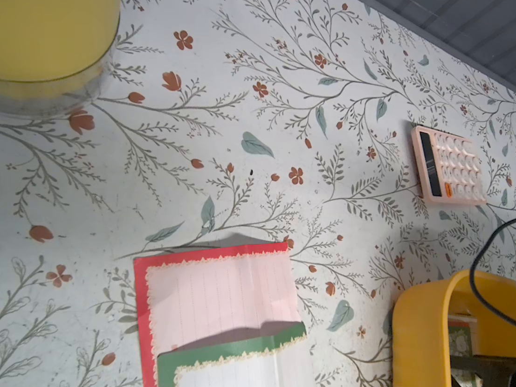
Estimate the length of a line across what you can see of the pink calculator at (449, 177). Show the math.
True size ≈ 8.4 cm
Endpoints: (444, 132), (453, 203)
Apparent size = √((453 - 444)² + (203 - 132)²) = 72 px
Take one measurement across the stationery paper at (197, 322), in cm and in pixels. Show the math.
True size ≈ 12.0 cm
Endpoints: (139, 330), (298, 311)
Apparent size = √((298 - 139)² + (330 - 311)²) = 160 px
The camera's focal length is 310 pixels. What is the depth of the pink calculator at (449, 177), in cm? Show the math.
Depth = focal length · true size / apparent size = 310 · 8.4 / 72 = 36.2 cm
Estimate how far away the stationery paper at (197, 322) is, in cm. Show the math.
Depth = focal length · true size / apparent size = 310 · 12.0 / 160 = 23.2 cm
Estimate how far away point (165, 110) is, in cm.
23.8
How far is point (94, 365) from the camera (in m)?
0.187
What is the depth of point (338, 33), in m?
0.351
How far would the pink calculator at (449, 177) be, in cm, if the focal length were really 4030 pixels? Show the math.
Depth = focal length · true size / apparent size = 4030 · 8.4 / 72 = 470.2 cm
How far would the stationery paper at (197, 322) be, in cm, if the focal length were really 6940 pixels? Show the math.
Depth = focal length · true size / apparent size = 6940 · 12.0 / 160 = 520.5 cm
